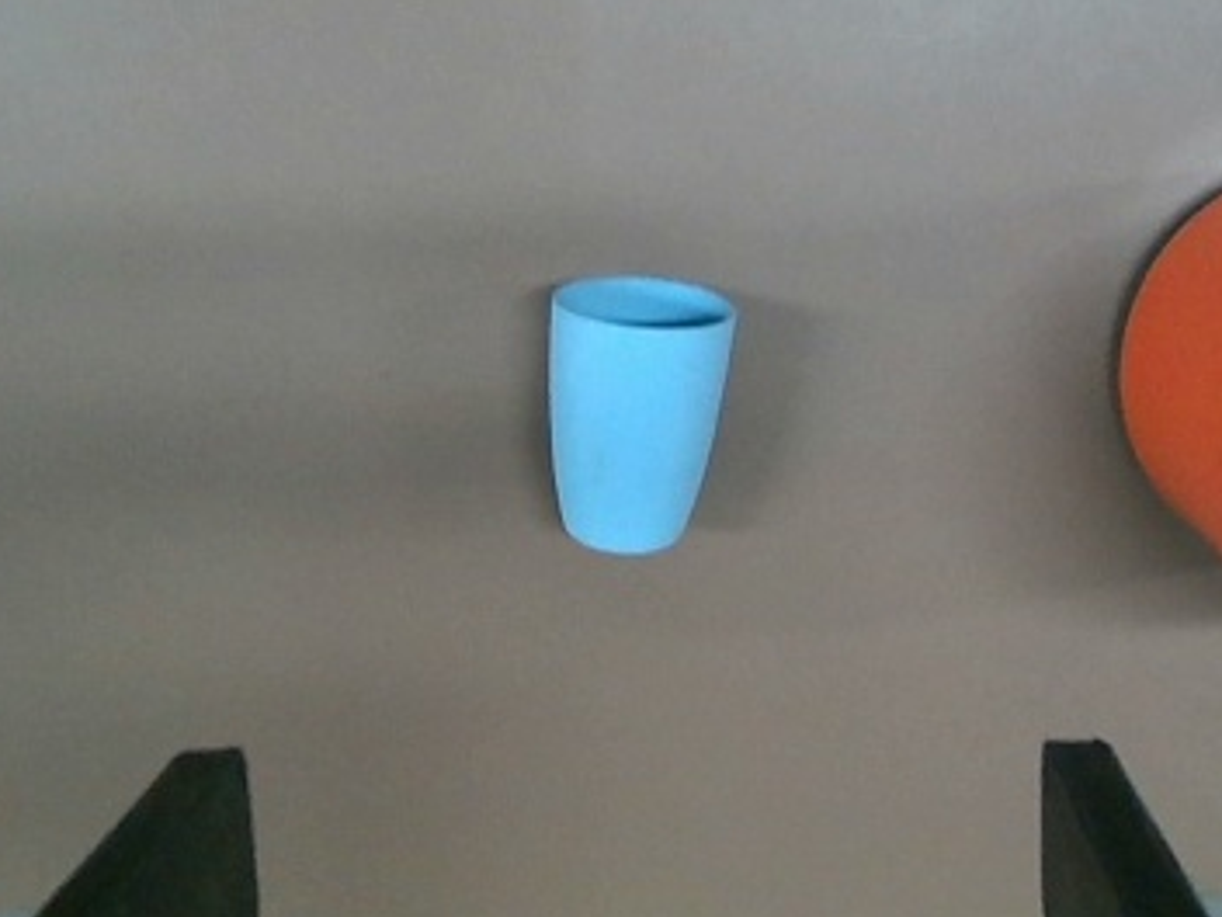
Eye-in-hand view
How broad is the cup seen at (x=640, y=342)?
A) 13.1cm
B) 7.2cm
B)
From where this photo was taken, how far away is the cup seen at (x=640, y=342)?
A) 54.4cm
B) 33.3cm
A)
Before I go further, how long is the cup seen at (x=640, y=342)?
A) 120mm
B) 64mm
A)
